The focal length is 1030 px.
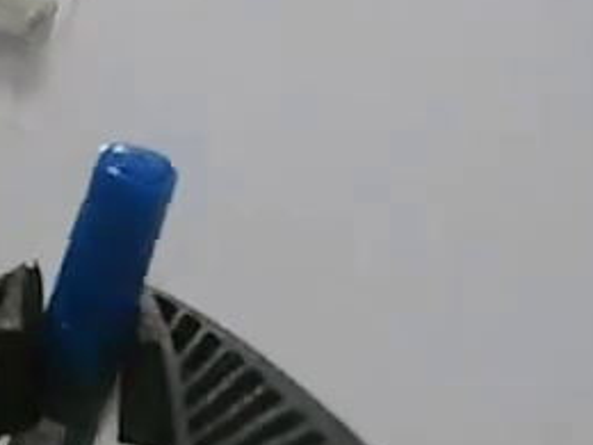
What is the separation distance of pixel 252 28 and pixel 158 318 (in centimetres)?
40.5

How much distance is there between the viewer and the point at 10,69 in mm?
580

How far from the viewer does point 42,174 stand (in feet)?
1.835

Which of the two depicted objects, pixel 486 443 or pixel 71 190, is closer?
pixel 486 443

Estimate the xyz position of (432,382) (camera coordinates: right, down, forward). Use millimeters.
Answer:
(55, 65, 451)

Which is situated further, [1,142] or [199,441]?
[1,142]

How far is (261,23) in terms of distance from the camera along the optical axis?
1.663 ft

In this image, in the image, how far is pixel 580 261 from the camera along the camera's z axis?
1.407 feet

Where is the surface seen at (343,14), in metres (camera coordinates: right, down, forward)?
(0.023, -0.098, 0.487)

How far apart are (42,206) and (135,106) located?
0.079 meters

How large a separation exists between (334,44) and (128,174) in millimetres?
382

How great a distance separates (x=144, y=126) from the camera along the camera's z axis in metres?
0.531

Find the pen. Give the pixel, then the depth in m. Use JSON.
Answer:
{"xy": [108, 231], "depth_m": 0.117}

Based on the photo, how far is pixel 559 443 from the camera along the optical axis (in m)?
0.426

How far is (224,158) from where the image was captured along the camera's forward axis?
1.664ft

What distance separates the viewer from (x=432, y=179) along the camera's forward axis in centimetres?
45.9

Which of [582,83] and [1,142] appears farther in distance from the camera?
[1,142]
